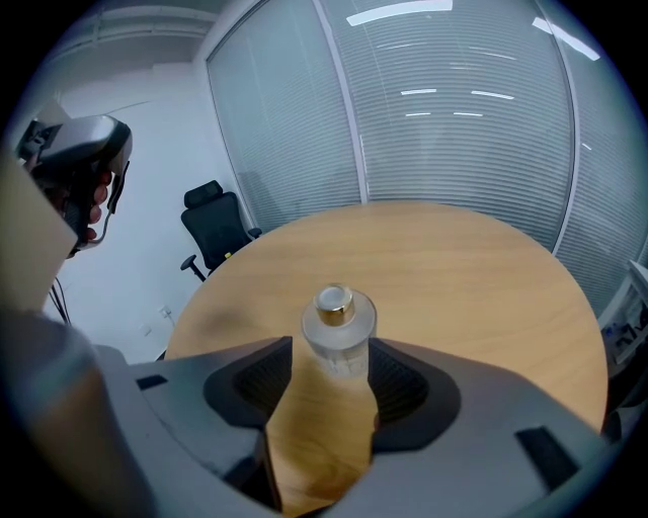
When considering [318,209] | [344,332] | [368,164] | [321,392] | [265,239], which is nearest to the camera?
[344,332]

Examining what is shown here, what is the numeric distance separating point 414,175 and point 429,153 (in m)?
0.122

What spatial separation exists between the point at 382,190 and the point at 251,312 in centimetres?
77.1

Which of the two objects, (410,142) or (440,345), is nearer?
(440,345)

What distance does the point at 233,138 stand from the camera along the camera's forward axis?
0.882m

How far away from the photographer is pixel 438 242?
0.319 meters

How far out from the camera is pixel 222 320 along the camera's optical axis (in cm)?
24.5

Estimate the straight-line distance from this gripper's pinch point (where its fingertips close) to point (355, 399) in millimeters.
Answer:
94

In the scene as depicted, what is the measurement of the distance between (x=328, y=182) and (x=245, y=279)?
716mm

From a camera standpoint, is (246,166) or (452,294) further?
(246,166)

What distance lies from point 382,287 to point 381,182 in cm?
65.7

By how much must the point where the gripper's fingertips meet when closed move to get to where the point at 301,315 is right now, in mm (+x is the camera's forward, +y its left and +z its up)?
(125, 33, -30)

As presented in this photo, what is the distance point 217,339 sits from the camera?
8.20 inches

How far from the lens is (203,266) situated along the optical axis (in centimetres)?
121.1

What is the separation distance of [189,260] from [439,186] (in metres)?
1.535

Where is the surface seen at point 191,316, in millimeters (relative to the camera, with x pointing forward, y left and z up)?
(266, 301, -120)

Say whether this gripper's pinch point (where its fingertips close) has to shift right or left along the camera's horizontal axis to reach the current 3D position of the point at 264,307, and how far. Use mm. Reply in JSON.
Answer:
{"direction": "left", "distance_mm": 105}

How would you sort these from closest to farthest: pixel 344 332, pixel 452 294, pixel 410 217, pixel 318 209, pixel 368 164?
pixel 344 332
pixel 452 294
pixel 410 217
pixel 368 164
pixel 318 209

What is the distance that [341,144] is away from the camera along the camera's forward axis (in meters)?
0.656

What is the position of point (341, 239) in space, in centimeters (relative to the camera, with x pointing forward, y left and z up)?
(43.1, -4.3, 6.7)

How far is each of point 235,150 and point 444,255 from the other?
1.472 meters

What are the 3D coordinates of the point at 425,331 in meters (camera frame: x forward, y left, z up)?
(0.166, -0.126, -0.088)

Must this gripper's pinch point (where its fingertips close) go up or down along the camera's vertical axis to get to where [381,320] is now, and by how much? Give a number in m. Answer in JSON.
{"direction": "down", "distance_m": 0.025}

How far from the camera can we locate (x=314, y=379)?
14.7cm

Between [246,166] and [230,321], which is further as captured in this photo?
[246,166]

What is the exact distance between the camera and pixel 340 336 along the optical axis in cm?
11.0

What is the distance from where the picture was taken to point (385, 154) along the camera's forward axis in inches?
23.69
